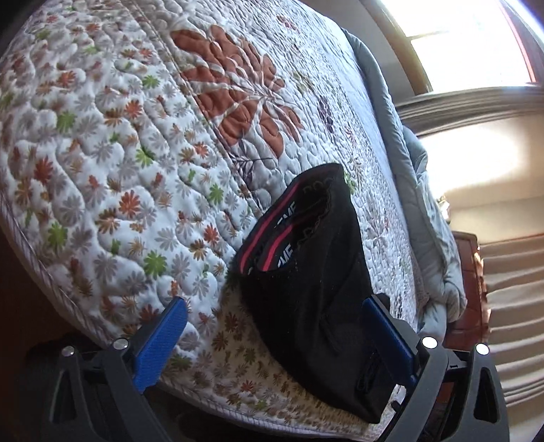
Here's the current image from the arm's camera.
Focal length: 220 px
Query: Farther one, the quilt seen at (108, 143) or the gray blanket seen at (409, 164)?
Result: The gray blanket
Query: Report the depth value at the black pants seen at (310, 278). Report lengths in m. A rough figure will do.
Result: 0.14 m
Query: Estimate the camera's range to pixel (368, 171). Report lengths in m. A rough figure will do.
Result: 0.51 m
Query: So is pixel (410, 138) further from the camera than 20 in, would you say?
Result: Yes
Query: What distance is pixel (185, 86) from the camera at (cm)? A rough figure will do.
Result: 14 cm
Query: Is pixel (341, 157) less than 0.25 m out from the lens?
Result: No
